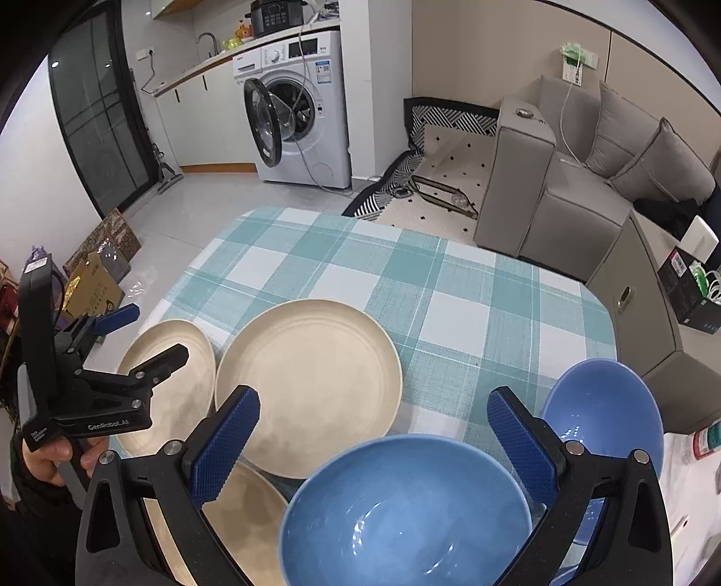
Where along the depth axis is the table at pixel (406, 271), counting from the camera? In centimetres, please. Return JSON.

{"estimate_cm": 37.5}

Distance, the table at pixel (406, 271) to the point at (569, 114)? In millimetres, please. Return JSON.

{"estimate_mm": 1316}

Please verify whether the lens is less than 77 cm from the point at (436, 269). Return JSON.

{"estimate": true}

